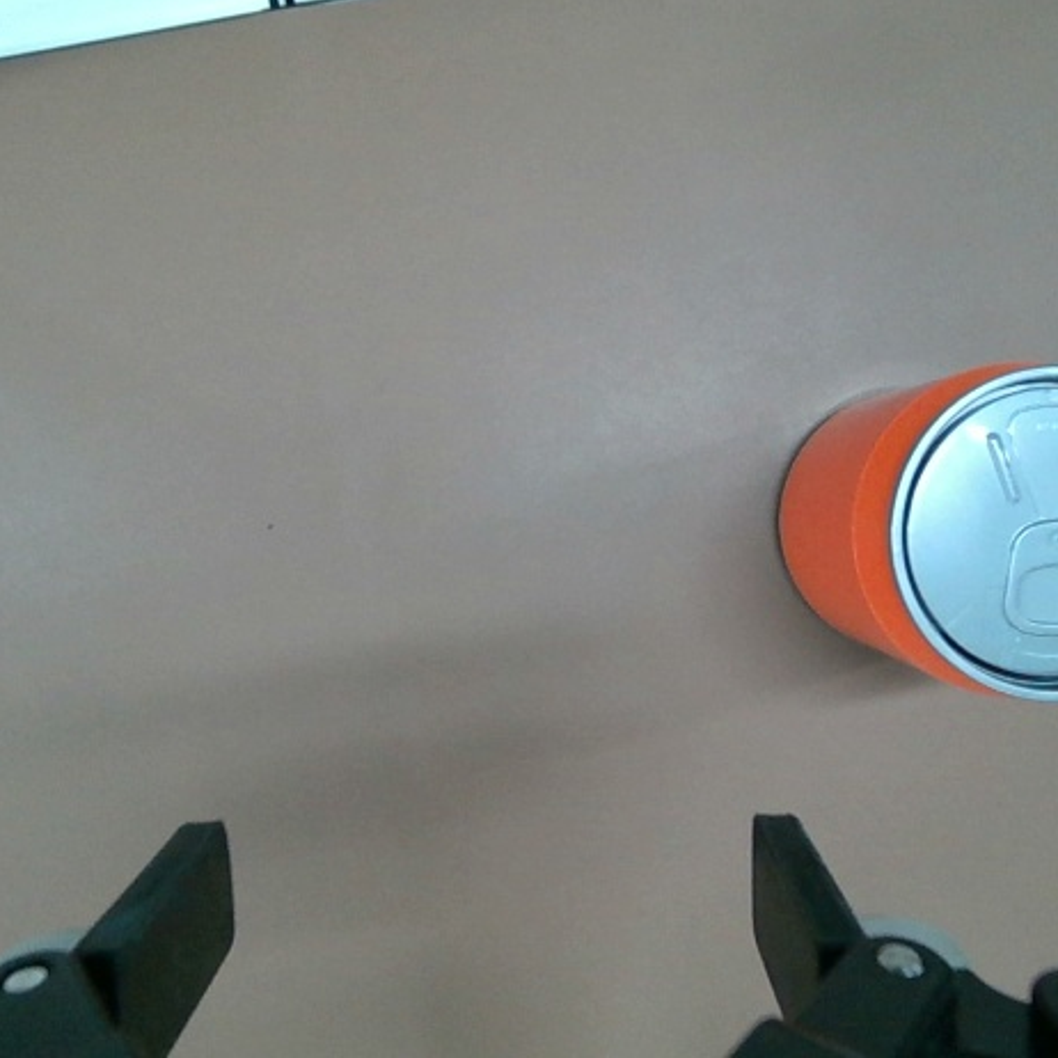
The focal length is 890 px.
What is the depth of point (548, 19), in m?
0.633
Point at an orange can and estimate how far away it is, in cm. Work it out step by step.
Location: (1011, 525)
Opposite edges: (1001, 365), (1001, 692)
Size in the image = 692 - 365 = 327 px
True size ≈ 16.2 cm
Depth = focal length · true size / size in the image = 890 · 16.2 / 327 = 44.1 cm
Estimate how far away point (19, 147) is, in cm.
64.7
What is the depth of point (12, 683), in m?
0.660
